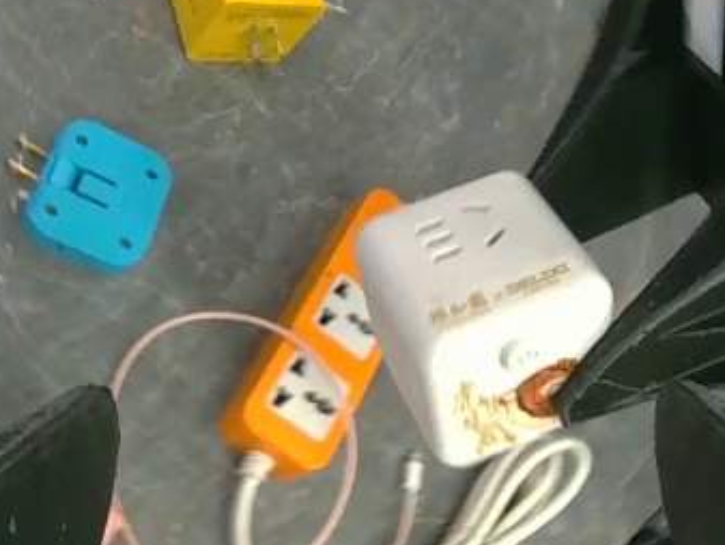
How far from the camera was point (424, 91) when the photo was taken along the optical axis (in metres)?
0.594

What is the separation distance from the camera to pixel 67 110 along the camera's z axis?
46.2 centimetres

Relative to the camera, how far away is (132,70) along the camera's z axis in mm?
488

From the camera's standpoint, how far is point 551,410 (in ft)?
0.859

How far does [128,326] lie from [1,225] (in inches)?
2.86

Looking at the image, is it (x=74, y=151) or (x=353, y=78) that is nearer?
(x=74, y=151)

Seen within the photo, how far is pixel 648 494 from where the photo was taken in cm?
58.2

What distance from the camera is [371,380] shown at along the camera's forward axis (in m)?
0.502

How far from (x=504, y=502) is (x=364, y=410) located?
0.089 meters

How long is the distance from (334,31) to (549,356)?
0.372 m

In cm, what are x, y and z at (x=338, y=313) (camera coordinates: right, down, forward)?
(-1.1, 2.1, 46.8)

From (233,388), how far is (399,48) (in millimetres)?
256

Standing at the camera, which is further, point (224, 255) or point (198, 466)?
point (224, 255)

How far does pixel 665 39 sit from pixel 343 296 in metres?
0.242

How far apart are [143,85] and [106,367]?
15.3 centimetres

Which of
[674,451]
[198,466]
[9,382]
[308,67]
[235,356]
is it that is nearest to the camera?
[674,451]

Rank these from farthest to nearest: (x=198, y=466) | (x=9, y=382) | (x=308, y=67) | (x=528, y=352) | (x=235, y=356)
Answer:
1. (x=308, y=67)
2. (x=235, y=356)
3. (x=198, y=466)
4. (x=9, y=382)
5. (x=528, y=352)

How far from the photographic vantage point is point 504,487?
0.492 meters

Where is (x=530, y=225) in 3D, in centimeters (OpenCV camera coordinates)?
(4.7, -1.3, 25.7)

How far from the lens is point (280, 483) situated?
455 mm

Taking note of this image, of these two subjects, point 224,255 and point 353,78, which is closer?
point 224,255

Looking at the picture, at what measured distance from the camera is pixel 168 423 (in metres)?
0.436

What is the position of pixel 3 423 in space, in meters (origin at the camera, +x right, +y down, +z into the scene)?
(-0.152, 0.064, 0.399)
